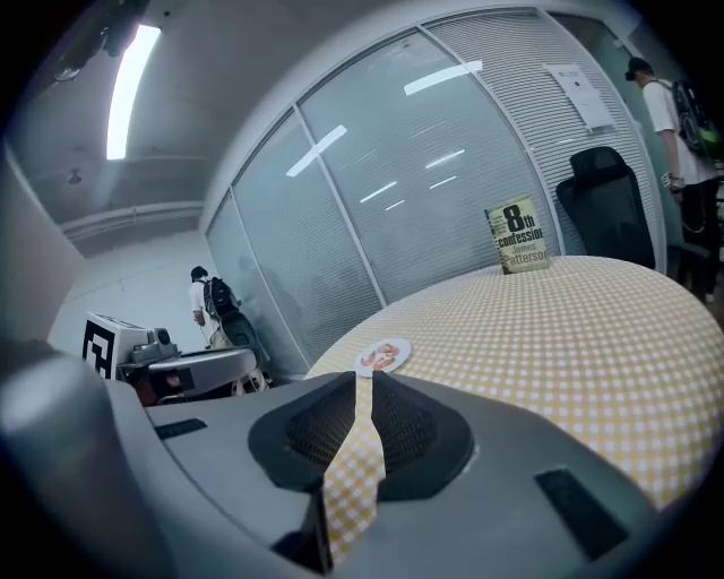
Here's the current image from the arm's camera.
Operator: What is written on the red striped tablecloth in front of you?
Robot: The tablecloth is yellow and white checked, not red striped, and no writing is visible on it.
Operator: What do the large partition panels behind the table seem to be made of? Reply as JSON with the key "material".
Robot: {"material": "glass"}
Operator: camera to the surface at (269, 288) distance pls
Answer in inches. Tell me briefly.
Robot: 60.6 inches.
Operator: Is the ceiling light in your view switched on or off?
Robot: Switched on
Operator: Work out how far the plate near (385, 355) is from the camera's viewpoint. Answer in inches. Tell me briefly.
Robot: It's 15.9 inches away.
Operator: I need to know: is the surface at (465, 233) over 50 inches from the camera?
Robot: No.
